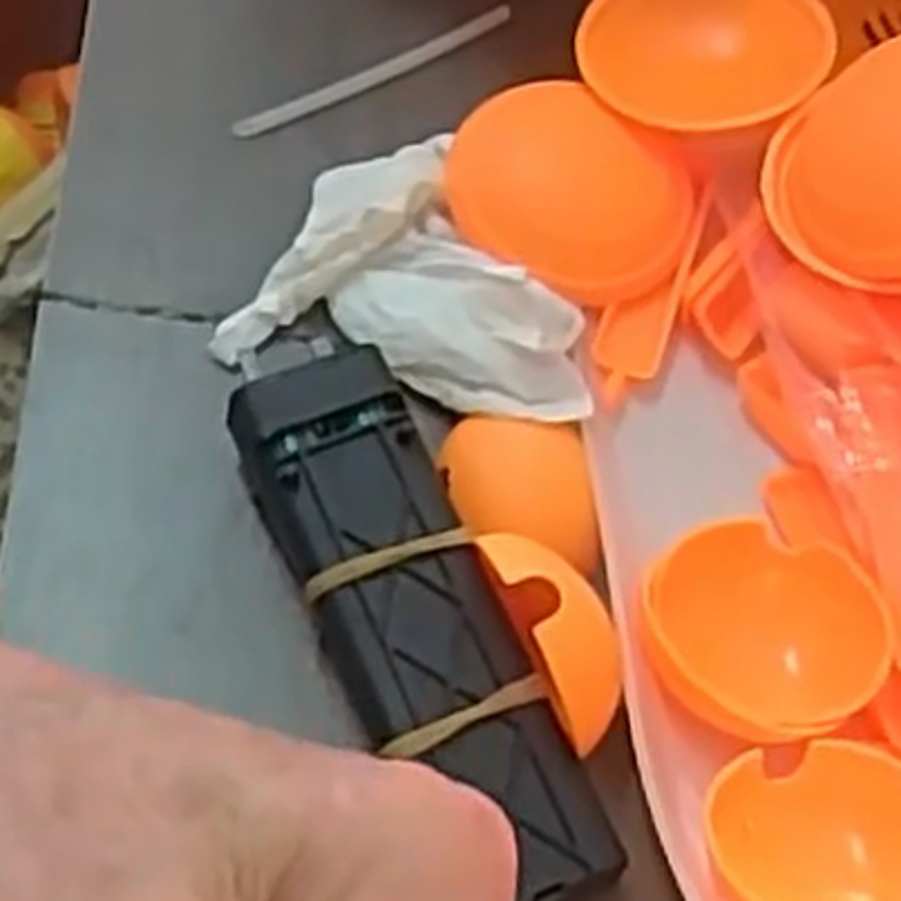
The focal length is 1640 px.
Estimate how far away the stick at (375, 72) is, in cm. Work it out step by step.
Edge pixels: (234, 137), (510, 15)
Real size ≈ 7.2 cm
Size in the image = sqrt((510 - 234)^2 + (137 - 15)^2) = 302 px
Depth = focal length * real size / size in the image = 1640 * 7.2 / 302 = 39.1 cm
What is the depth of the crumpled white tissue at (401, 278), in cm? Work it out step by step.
Edge pixels: (213, 333), (583, 330)
Real size ≈ 7.9 cm
Size in the image = sqrt((583 - 213)^2 + (333 - 330)^2) = 370 px
Depth = focal length * real size / size in the image = 1640 * 7.9 / 370 = 35.0 cm
